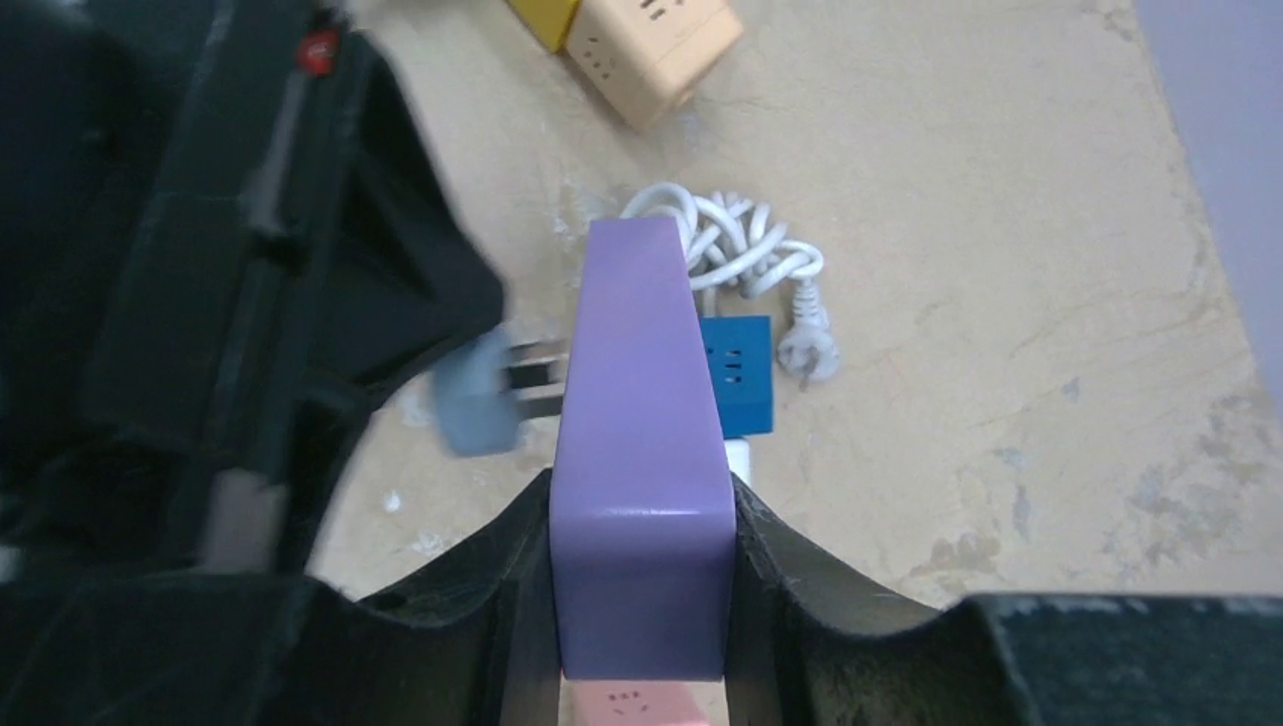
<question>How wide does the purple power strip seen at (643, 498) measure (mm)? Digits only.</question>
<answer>30</answer>
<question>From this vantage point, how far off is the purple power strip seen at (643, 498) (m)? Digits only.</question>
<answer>0.111</answer>
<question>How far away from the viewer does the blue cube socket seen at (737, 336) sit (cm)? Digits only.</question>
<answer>31.7</answer>
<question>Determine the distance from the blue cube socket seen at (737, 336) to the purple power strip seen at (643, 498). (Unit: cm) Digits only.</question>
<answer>21.4</answer>
